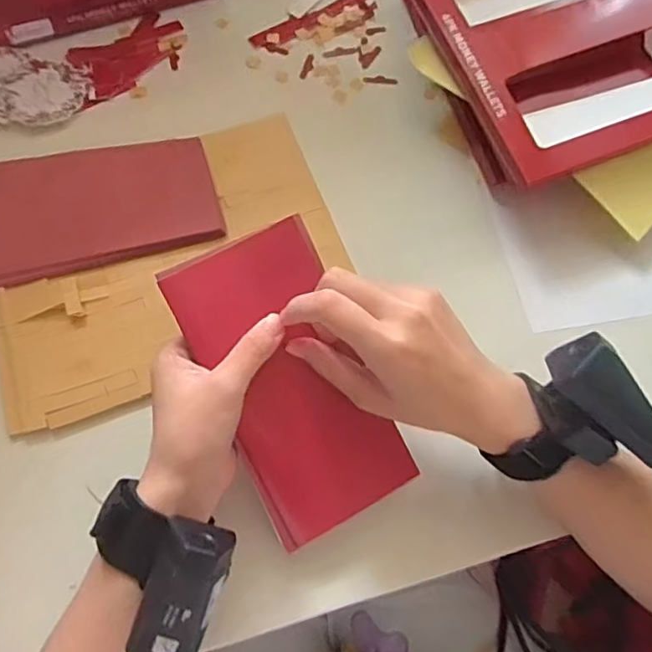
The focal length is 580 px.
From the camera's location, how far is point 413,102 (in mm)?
498

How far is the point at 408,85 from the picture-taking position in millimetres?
501

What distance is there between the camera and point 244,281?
1.070ft

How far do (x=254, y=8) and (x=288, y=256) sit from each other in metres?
0.31

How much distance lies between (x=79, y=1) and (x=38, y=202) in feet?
0.61

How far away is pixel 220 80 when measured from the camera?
49.4 centimetres

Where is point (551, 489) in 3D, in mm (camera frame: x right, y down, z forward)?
(133, 97, 350)

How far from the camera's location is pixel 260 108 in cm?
48.4

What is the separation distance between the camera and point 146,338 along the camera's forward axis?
0.40 meters

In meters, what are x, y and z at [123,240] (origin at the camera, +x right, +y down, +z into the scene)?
(-0.150, -0.063, 0.423)

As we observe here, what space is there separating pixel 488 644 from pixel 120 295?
15.52 inches

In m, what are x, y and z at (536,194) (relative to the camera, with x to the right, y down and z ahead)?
(0.155, -0.097, 0.451)

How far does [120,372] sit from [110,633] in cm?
16.7

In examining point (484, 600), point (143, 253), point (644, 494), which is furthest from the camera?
point (484, 600)

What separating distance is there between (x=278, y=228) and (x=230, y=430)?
116 mm

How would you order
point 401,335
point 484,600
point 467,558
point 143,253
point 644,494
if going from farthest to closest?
point 484,600, point 143,253, point 467,558, point 644,494, point 401,335

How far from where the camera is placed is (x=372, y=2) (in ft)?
1.77

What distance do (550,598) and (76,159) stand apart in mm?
646

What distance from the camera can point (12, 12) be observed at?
46.4 cm

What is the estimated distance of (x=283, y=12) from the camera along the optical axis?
529 millimetres

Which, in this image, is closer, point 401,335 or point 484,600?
point 401,335

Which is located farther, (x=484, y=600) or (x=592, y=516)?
(x=484, y=600)

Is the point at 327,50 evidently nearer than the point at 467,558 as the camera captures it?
No
